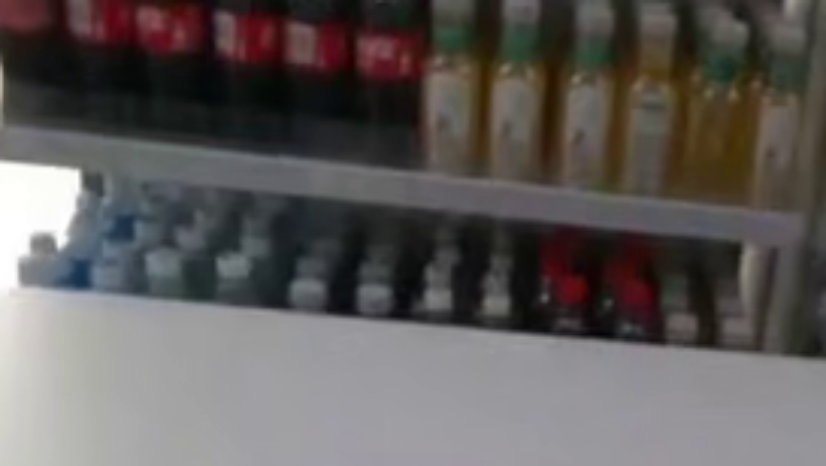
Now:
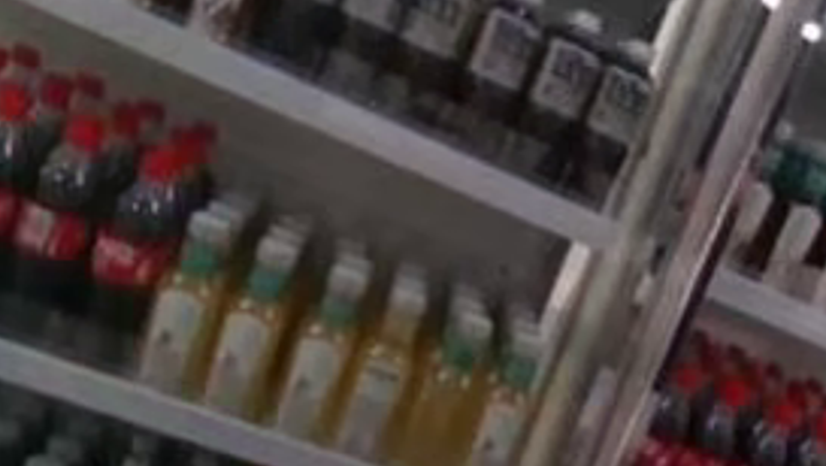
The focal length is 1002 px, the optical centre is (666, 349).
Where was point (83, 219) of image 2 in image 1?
[338, 25]
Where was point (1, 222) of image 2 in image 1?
[271, 48]
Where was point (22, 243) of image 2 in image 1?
[294, 63]
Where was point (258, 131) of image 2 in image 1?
out of view
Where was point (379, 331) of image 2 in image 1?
[636, 63]
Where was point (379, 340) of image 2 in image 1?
[639, 72]
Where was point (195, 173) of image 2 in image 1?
out of view
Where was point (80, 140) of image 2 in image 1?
out of view
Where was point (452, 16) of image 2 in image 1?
out of view
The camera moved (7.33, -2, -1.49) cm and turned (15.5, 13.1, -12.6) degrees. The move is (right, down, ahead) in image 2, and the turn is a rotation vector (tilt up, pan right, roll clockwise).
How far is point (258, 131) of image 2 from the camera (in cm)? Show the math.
Same point in image 1: out of view, so can't triangulate
Depth by eye ≈ 132.4 cm
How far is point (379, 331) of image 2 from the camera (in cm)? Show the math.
Same point in image 1: (636, 63)
Lens distortion: small
With the camera's turn undone = (636, 63) rotated by (-15.5, -13.1, 12.6) degrees = (441, 312)
Parallax in x = 441 − 379 = 62 px
Pixels from centre = 441 − 666 = -225 px
Depth = (focal length × move right − pixels from centre × move ahead) ÷ parallax = (1002 × 7.33 − (-225) × (-1.49)) ÷ 62 = (7344.66 − 335.25) ÷ 62 = 7009.41 ÷ 62 = 113.1 cm
